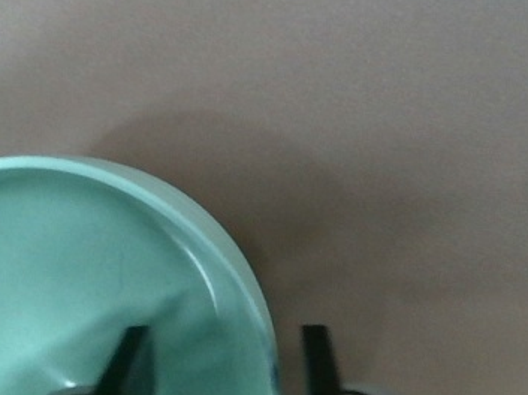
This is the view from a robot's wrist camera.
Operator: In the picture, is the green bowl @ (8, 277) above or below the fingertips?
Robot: above
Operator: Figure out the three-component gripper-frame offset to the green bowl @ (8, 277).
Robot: left: 0.071 m / up: 0.014 m / forward: 0.021 m
